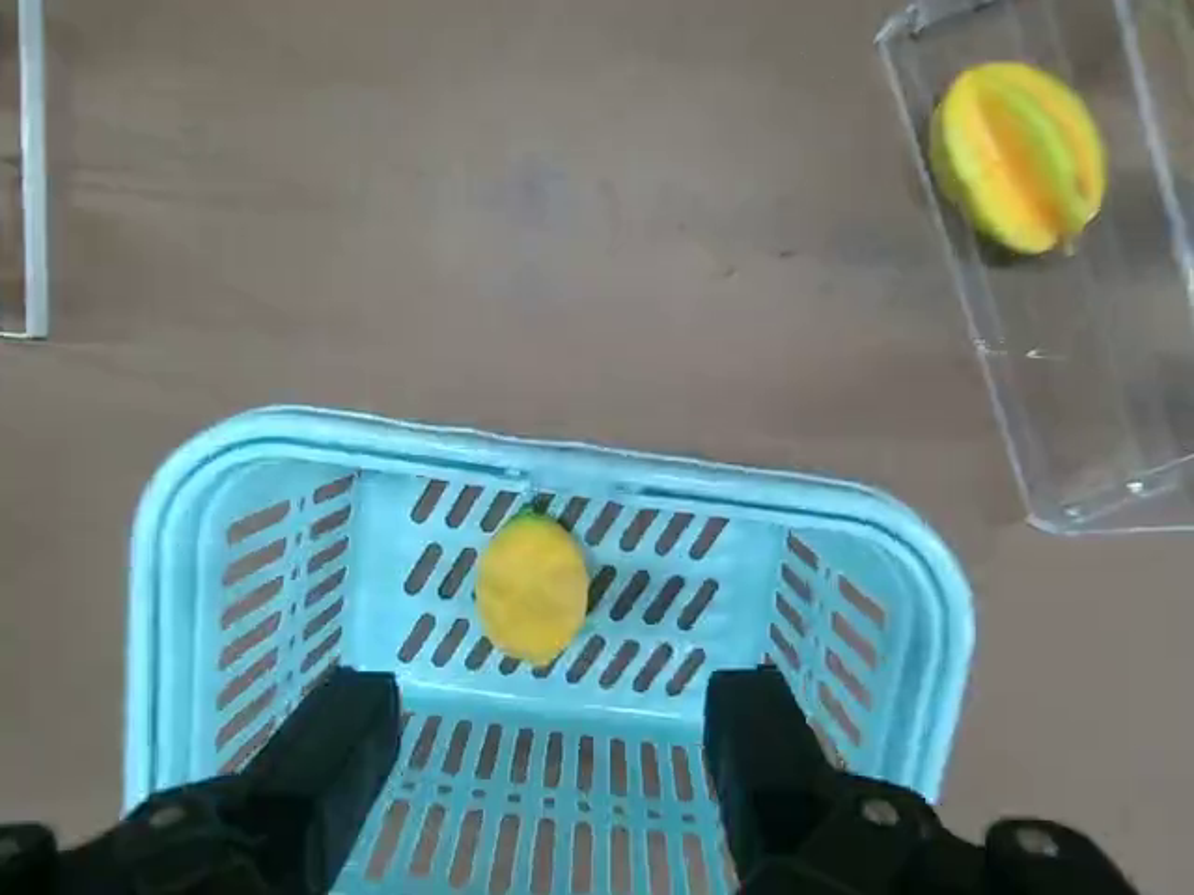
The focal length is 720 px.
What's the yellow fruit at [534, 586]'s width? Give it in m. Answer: 0.062 m
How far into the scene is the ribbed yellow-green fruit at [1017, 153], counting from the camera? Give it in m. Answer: 0.360 m
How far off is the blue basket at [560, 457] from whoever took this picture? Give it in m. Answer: 0.265 m
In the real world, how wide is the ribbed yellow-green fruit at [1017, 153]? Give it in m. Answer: 0.100 m
